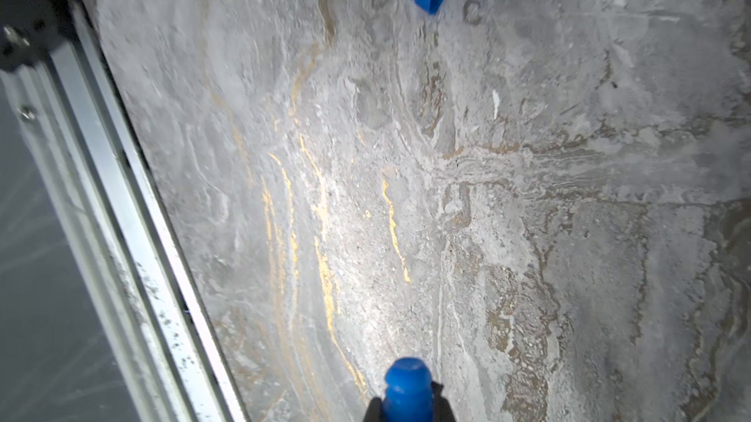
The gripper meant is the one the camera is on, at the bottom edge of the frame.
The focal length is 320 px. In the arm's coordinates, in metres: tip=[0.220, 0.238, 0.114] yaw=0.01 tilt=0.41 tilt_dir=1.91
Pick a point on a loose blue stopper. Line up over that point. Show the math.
Loose blue stopper: at (407, 415)
Going straight down, the gripper lands at: (420, 420)
Error right in the picture ≈ -0.002 m
Error up in the picture ≈ 0.008 m
Picture right, in the arm's axes = (cos(yaw), sin(yaw)) = (cos(0.01), sin(0.01)) = (1.000, 0.010)
Picture up, in the arm's axes = (-sin(yaw), cos(yaw)) = (-0.010, 1.000)
Move = error right × picture right + error up × picture up = -0.002 × (1.000, 0.010) + 0.008 × (-0.010, 1.000) = (-0.002, 0.008) m
Goal = tip + move = (0.220, 0.238) + (-0.002, 0.008) = (0.218, 0.246) m
Distance to move = √((-0.002)² + 0.008²) = 0.008 m
Lined up to begin with (within 0.02 m)? 0.008 < 0.02, so yes
